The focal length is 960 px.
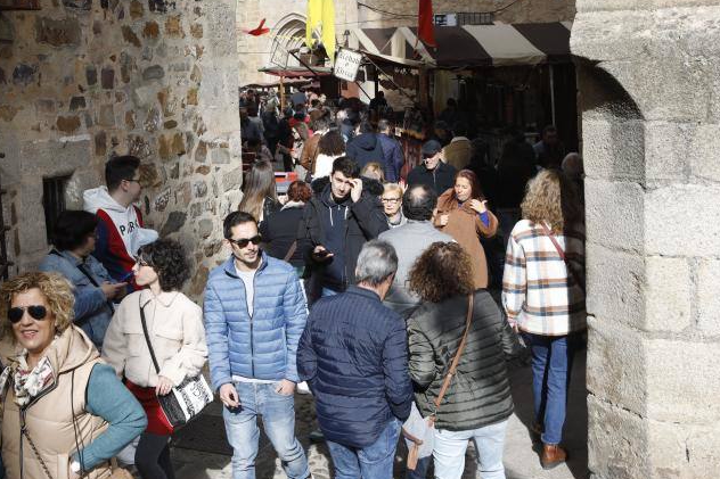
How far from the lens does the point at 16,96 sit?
584cm

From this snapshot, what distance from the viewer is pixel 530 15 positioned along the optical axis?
952 inches

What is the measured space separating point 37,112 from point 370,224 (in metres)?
2.26

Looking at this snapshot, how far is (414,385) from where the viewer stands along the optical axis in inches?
168

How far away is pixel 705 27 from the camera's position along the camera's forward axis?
155 inches

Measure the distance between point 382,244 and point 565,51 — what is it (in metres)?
12.0

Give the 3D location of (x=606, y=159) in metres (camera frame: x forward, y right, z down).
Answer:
(4.30, 1.10, -0.36)

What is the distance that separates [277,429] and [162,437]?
1.87 feet

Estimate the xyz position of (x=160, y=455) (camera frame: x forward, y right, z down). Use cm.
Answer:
(476, -99, 108)

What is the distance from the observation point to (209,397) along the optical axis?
4.60m

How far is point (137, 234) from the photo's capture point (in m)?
6.13

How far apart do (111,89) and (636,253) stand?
4.16m

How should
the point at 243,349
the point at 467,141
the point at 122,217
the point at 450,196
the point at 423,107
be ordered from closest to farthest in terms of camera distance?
the point at 243,349
the point at 122,217
the point at 450,196
the point at 467,141
the point at 423,107

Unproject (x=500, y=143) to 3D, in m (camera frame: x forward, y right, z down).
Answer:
(16.33, 2.39, -1.63)

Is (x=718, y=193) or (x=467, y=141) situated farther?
(x=467, y=141)

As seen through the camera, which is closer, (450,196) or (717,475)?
(717,475)

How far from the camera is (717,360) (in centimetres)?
411

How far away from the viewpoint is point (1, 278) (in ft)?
18.8

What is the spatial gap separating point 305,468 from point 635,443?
68.0 inches

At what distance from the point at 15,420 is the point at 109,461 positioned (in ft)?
1.26

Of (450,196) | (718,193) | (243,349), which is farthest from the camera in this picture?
(450,196)

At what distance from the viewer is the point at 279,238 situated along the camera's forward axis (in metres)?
6.72
